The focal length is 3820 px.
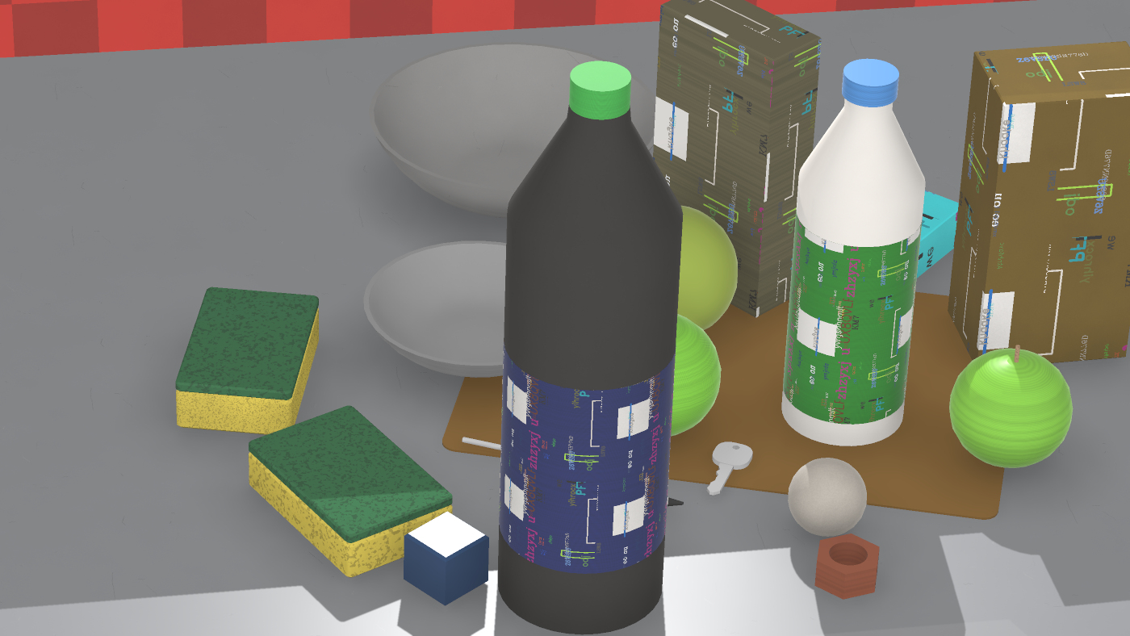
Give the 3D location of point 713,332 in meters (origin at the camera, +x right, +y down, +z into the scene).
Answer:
(0.087, 0.008, 2.243)

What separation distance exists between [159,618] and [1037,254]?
549 millimetres

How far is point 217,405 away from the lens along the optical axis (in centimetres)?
213.5

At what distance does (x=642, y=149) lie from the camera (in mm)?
1885

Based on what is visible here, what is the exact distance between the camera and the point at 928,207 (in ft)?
7.595

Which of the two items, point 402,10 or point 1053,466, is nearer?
point 1053,466

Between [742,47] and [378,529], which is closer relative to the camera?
[378,529]

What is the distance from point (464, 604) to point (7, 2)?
0.743 m

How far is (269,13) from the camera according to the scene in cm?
261.9

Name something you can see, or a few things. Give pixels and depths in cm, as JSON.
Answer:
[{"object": "sponge", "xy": [247, 361], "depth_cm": 214.9}]

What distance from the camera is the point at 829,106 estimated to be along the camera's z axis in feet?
8.107

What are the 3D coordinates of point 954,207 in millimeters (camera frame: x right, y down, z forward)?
(236, -67, 2315)

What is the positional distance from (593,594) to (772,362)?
27.9cm

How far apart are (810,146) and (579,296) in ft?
1.226

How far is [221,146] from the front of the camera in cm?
240.6

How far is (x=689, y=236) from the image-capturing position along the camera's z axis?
219.6cm

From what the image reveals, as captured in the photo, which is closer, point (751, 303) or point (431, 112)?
point (751, 303)

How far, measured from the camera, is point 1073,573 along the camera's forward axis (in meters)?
2.059
